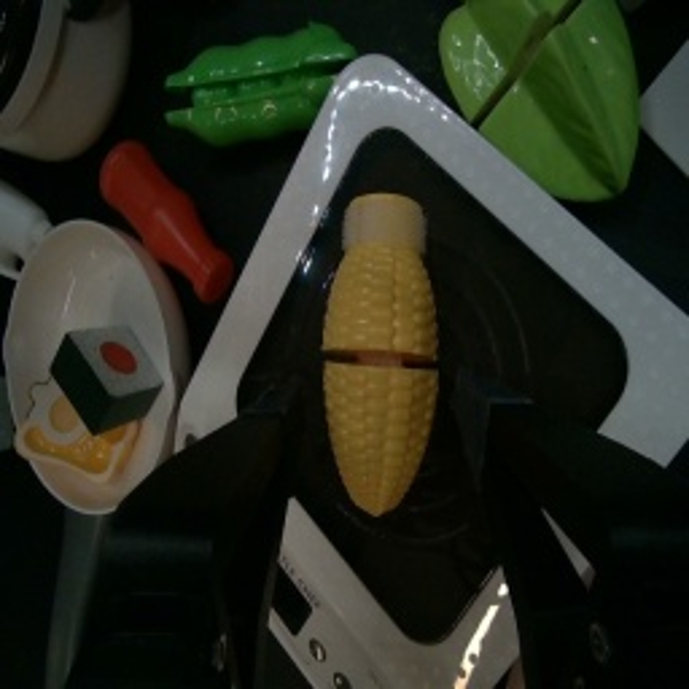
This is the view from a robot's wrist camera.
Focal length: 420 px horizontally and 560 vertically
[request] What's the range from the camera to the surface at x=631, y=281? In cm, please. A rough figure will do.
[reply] It's roughly 14 cm from the lens.
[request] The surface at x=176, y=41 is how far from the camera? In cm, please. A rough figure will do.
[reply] The depth is 26 cm.
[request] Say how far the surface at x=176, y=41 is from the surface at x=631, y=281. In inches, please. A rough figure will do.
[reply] Around 10 in.
